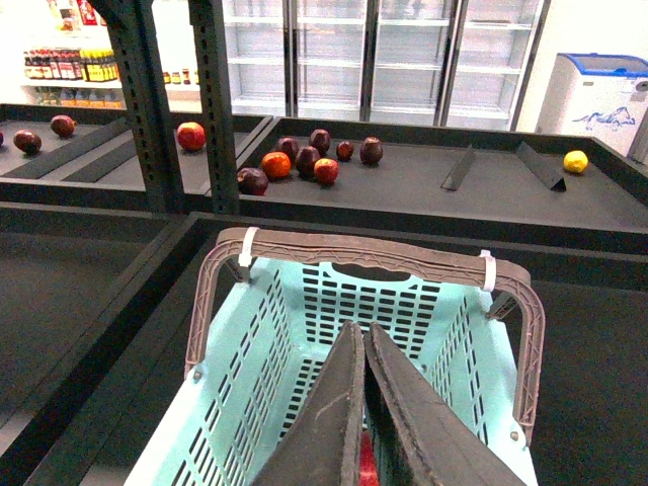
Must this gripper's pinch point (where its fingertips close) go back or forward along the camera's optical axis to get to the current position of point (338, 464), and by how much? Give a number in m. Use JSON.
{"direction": "back", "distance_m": 0.046}

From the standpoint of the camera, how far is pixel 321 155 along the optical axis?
4.614 ft

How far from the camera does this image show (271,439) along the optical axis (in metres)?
0.49

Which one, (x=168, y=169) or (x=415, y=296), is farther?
(x=168, y=169)

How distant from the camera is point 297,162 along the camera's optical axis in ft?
4.13

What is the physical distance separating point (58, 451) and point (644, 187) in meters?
1.45

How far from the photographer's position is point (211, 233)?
2.849ft

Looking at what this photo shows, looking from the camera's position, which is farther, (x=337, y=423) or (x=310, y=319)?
(x=310, y=319)

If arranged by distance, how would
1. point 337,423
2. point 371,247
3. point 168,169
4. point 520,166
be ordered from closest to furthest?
point 337,423 → point 371,247 → point 168,169 → point 520,166

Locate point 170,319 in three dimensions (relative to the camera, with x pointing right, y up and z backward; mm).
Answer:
(-255, -119, -670)

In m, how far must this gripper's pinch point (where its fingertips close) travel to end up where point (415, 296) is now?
0.45

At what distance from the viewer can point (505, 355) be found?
14.44 inches

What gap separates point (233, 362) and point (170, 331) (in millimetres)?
277

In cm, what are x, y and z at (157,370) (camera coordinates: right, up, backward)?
(-24.0, -17.7, -58.1)

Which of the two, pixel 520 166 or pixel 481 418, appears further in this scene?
pixel 520 166

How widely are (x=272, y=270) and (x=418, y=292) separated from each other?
19.1 centimetres

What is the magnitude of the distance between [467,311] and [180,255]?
1.785 feet

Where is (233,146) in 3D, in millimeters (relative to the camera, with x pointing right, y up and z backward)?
(-190, 213, -848)

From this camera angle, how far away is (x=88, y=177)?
1242mm

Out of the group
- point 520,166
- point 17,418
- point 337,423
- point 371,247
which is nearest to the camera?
point 337,423

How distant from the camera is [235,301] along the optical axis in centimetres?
43.4

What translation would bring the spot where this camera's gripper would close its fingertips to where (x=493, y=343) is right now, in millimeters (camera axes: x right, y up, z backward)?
(151, -73, -280)

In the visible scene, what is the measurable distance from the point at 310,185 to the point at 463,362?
2.738 ft

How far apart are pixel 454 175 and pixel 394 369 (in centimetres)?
125.8

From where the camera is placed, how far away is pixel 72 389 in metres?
0.51

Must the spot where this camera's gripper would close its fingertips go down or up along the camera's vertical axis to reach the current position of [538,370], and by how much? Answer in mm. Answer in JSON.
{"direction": "down", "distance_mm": 74}

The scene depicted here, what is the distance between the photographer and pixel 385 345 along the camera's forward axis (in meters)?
0.08
